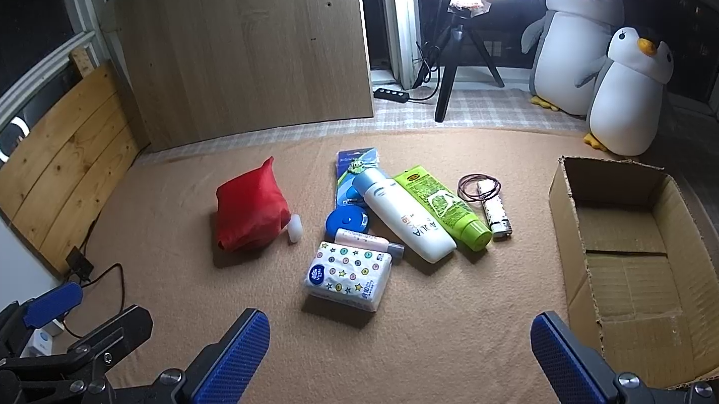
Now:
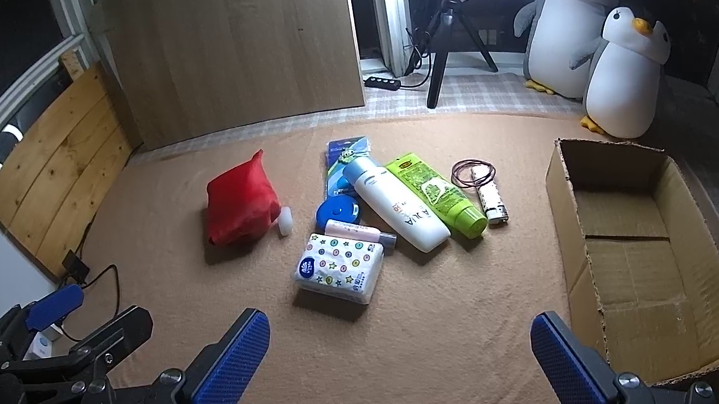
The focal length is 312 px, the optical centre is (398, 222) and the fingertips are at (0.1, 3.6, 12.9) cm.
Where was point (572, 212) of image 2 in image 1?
[573, 227]
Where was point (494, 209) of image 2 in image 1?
[498, 222]
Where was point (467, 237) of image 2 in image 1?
[472, 249]
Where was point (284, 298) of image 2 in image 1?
[293, 303]
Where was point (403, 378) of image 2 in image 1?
[407, 384]
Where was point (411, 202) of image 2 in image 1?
[419, 214]
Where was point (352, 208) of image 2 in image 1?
[361, 217]
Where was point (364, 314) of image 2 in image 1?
[371, 321]
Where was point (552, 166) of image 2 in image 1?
[555, 183]
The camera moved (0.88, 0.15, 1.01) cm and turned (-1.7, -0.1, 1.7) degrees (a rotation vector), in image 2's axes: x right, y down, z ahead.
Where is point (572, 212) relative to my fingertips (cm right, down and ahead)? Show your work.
Match in image 1: (573, 227)
Lens distortion: too large to triangulate
Depth ≈ 25.1 cm
Right of the camera ≈ 15.7 cm
Down from the camera ≈ -1.0 cm
Offset = (right, down, depth) - fingertips = (15.7, -1.0, 25.1) - (0.1, 3.6, 12.9) = (15.6, -4.6, 12.2) cm
Between the fingers? no
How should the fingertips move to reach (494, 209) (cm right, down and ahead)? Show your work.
Match in image 1: (498, 222)
Lens distortion: small
Without the rotation = (498, 222) rotated by (1.7, 0.1, -1.7) degrees = (498, 210)
Parallax in x = 498 - 494 = 4 px, too small to triangulate
Depth ≈ 32.2 cm
Right of the camera ≈ 10.1 cm
Down from the camera ≈ -1.5 cm
Offset = (right, down, depth) - fingertips = (10.1, -1.5, 32.2) - (0.1, 3.6, 12.9) = (10.0, -5.1, 19.3) cm
Between the fingers? no
